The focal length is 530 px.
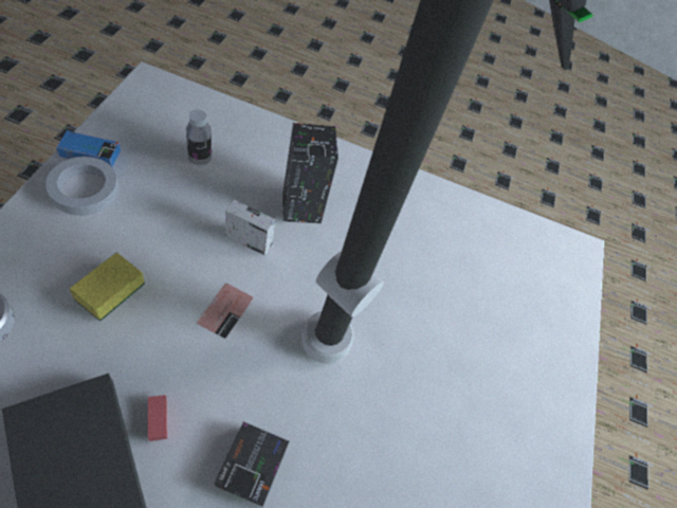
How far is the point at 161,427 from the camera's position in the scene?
2.363ft

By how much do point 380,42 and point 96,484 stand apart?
98.97 inches

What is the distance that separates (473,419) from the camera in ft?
2.71

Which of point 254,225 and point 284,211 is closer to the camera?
point 254,225

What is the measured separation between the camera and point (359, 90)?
8.100 ft

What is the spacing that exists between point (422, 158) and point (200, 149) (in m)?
0.60

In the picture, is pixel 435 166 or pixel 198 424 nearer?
pixel 198 424

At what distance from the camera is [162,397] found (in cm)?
74.1

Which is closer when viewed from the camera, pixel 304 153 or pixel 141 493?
pixel 141 493

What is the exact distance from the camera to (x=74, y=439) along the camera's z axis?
67.1cm

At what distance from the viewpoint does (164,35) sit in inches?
95.59

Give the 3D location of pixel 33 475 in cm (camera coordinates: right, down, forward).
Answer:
(-37.1, 26.9, 64.1)

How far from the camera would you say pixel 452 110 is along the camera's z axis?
98.95 inches

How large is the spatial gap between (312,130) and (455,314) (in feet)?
1.31

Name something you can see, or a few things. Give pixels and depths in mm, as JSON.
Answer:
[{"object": "card", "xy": [224, 310], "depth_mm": 847}, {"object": "box", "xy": [252, 464], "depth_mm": 706}, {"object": "block", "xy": [157, 418], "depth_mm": 725}]

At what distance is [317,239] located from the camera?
3.135 ft

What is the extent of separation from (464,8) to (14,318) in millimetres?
749

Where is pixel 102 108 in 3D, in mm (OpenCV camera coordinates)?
(-462, -284, 1030)
